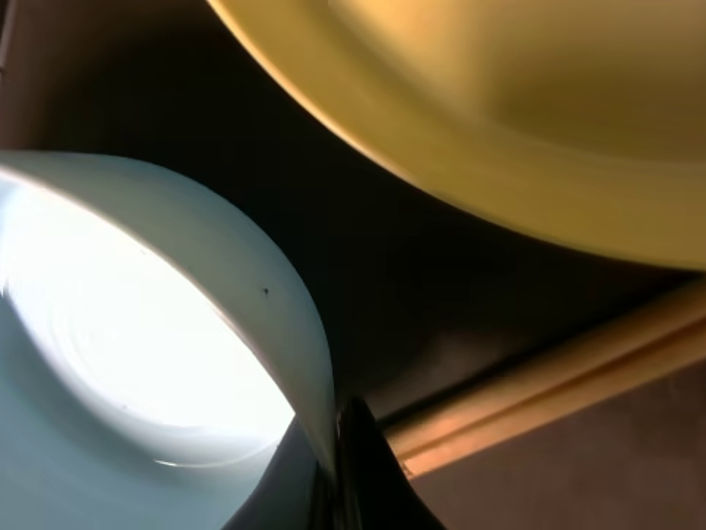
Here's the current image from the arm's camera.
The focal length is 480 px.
From where this photo was taken, how far away is the surface at 299,448?
Answer:
71 mm
More than 80 mm between the camera and the blue bowl at 50,324?
Answer:
yes
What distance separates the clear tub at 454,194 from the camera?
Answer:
The camera can't see the clear tub from here.
